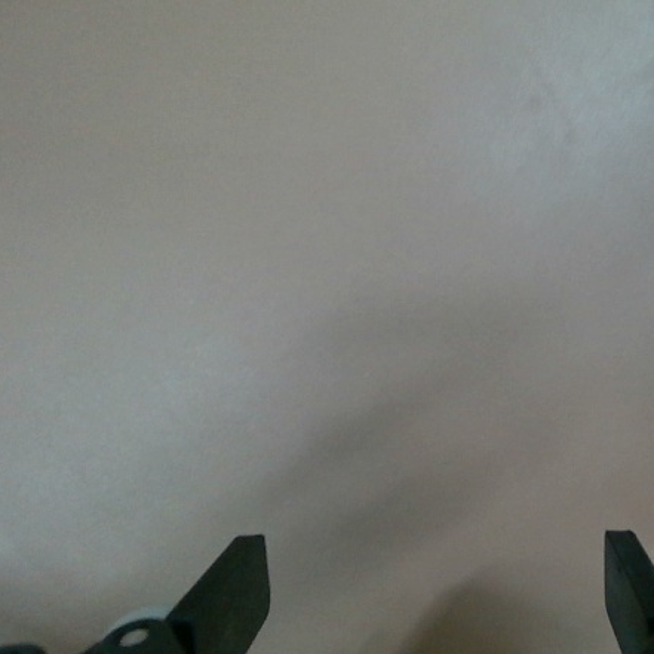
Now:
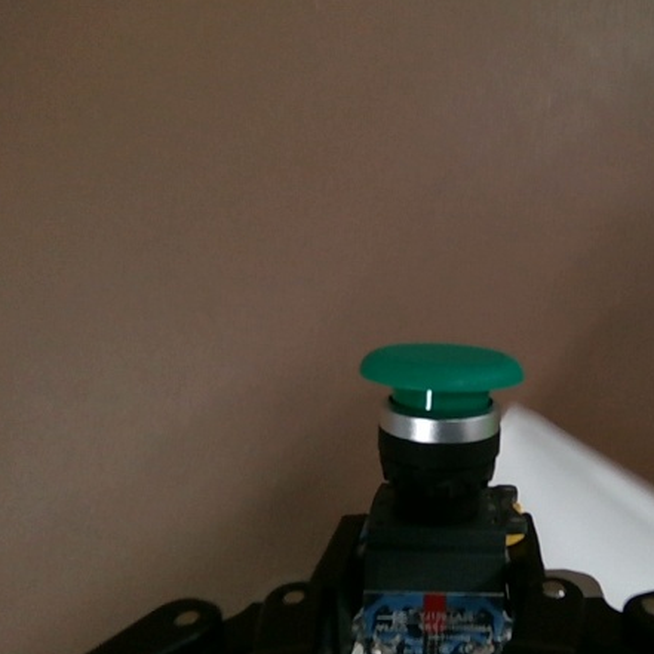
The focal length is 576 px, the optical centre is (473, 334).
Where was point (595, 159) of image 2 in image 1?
[403, 424]
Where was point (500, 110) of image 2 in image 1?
[330, 386]
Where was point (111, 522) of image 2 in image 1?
out of view
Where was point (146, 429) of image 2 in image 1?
[66, 595]
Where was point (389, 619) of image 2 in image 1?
moved
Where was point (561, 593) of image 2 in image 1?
on the gripper
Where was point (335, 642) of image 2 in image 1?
on the gripper
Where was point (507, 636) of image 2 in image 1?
on the gripper
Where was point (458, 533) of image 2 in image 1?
moved
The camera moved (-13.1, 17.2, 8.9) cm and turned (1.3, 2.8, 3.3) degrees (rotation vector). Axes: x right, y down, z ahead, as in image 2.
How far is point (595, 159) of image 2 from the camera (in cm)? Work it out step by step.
Match in image 1: (403, 424)
Lens distortion: small
With the camera's turn undone = (403, 424) rotated by (-1.3, -2.8, -3.3) degrees = (380, 443)
Disparity in y = 443 - 159 = 284 px
Pixels from centre = 443 - 334 = 109 px
Depth = (focal length * move down - pixels from centre * move ahead) / disparity = (576 * 17.2 - 109 * 8.9) / 284 = (9907.2 - 970.1) / 284 = 8937.1 / 284 = 31.5 cm
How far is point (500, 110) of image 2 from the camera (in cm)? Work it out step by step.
Match in image 1: (330, 386)
Lens distortion: small
With the camera's turn undone = (330, 386) rotated by (-1.3, -2.8, -3.3) degrees = (303, 409)
Disparity in y = 409 - 110 = 299 px
Pixels from centre = 409 - 334 = 75 px
Depth = (focal length * move down - pixels from centre * move ahead) / disparity = (576 * 17.2 - 75 * 8.9) / 299 = (9907.2 - 667.5) / 299 = 9239.7 / 299 = 30.9 cm
